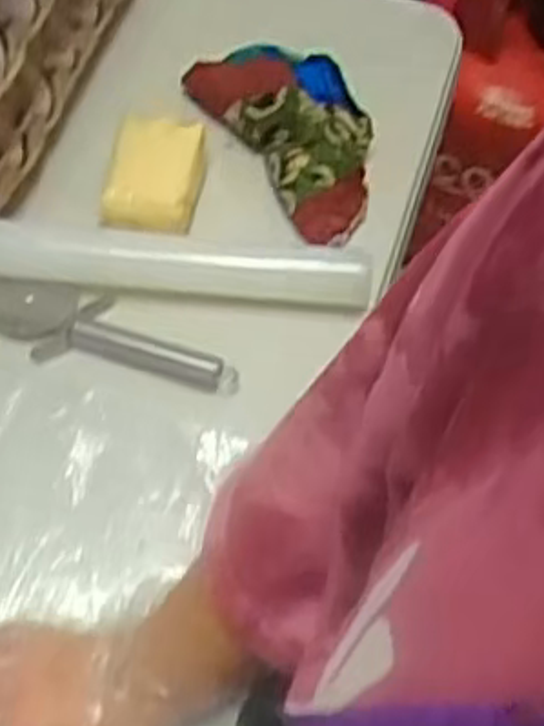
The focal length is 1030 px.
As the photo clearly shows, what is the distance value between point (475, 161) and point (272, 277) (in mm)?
729

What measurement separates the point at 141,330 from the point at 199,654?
24.9 centimetres

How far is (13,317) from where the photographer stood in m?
0.716

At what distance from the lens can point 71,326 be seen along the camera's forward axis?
2.355 ft

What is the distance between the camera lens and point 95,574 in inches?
24.32

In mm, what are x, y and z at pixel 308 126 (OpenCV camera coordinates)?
(25, -168, 750)

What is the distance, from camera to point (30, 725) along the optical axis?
522 mm

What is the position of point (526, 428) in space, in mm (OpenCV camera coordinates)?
(63, 16, 256)

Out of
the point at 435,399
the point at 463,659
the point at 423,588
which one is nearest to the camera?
the point at 463,659

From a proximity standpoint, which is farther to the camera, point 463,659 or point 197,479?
point 197,479

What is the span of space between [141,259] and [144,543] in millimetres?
195

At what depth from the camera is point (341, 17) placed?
0.953 m

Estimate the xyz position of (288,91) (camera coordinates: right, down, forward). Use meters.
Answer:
(0.011, -0.196, 0.761)

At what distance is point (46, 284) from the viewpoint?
70.2cm

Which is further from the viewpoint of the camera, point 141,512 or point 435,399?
point 141,512

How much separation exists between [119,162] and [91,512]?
24.1 cm

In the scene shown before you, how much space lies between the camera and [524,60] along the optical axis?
4.201 ft

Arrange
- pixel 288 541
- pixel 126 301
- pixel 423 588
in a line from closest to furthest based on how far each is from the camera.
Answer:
pixel 423 588
pixel 288 541
pixel 126 301

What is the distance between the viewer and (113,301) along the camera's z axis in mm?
707

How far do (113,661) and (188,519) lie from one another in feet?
0.419

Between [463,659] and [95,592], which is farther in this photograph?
[95,592]

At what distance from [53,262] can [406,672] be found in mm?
497

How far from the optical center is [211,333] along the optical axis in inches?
27.29
